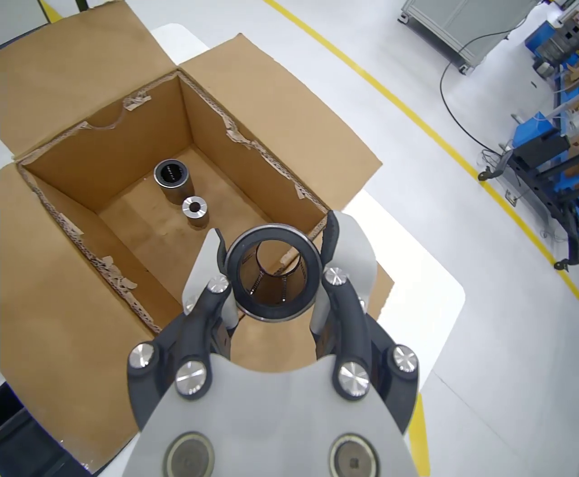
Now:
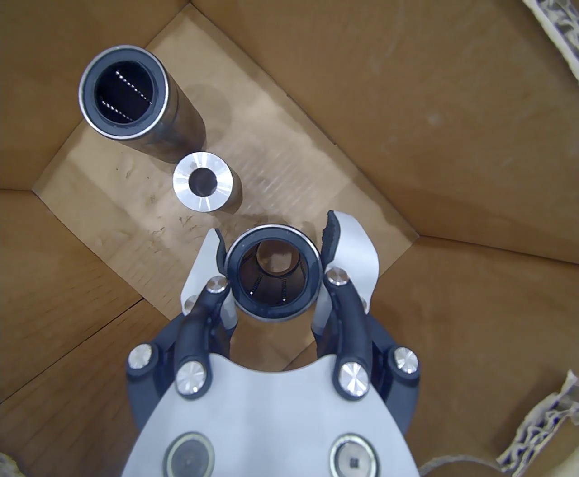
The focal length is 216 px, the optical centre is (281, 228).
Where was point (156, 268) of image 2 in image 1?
[158, 254]
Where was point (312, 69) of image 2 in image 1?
[239, 172]
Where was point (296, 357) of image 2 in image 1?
hidden
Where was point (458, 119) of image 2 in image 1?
[274, 185]
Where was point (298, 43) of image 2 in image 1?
[234, 164]
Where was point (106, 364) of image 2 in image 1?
[139, 276]
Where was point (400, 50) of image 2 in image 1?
[257, 169]
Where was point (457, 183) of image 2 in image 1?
[285, 206]
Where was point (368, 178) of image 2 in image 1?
[268, 215]
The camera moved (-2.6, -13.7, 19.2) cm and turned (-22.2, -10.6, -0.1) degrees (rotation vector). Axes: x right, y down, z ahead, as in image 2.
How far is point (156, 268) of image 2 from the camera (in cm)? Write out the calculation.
In image 1: (158, 254)
Lens distortion: small
Without the rotation = (158, 254) rotated by (22.2, 10.6, 0.1) degrees = (204, 170)
Shift in y = 170 - 268 = -98 px
Pixels from centre = 170 - 228 = -58 px
Depth = (focal length × move down - pixels from centre × move ahead) / shift = (216 × (-13.7) - (-58) × 19.2) / (-98) = (-2959.2 - (-1113.6)) / (-98) = -1845.6 / (-98) = 18.8 cm
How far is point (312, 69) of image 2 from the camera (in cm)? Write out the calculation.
In image 1: (239, 172)
Lens distortion: small
Without the rotation = (239, 172) rotated by (22.2, 10.6, 0.1) degrees = (276, 69)
Shift in x = 276 - 312 = -36 px
Pixels from centre = 276 - 281 = -5 px
Depth = (focal length × move right - pixels from centre × move ahead) / shift = (216 × (-2.6) - (-5) × 19.2) / (-36) = (-561.6 - (-96)) / (-36) = -465.6 / (-36) = 12.9 cm
